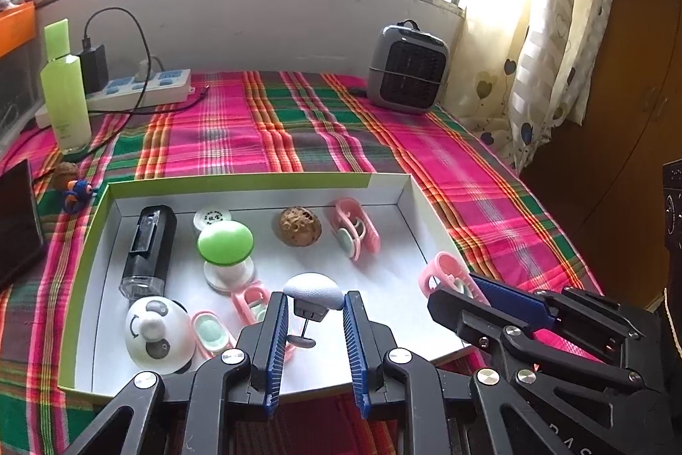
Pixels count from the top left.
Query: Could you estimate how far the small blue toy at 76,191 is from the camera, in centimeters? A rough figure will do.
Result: 19
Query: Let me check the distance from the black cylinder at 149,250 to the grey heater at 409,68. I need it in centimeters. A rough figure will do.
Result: 40
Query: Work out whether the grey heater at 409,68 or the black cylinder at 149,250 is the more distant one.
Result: grey heater
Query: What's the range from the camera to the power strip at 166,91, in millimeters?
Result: 322
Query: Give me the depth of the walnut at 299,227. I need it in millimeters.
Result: 190
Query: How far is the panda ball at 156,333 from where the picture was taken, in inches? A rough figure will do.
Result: 5
